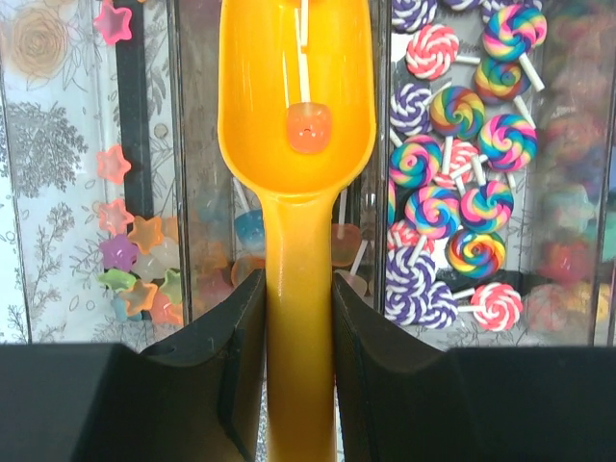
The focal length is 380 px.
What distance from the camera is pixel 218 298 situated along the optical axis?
0.207 metres

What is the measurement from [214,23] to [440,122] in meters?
0.126

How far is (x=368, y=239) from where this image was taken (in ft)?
0.642

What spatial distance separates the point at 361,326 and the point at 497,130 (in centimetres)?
13.7

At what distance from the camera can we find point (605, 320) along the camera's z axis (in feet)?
0.608

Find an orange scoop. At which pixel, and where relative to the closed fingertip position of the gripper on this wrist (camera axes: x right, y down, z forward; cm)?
[298, 88], offset (0.1, -7.9, 0.8)

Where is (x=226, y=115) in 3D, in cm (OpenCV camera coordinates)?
(-2.7, -4.3, 13.7)

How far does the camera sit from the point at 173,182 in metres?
0.216

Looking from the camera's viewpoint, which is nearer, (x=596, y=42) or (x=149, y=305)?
(x=596, y=42)

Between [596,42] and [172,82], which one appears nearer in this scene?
[596,42]

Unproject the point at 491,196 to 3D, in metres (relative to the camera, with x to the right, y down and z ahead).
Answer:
(0.092, -0.018, 0.181)

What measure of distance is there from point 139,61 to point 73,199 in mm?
91

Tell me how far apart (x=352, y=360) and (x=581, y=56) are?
0.180 m

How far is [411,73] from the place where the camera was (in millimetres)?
188

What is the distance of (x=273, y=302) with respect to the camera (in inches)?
4.90

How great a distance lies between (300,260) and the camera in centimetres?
12.4

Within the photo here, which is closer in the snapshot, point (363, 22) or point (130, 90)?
point (363, 22)

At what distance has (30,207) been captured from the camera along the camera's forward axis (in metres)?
0.231
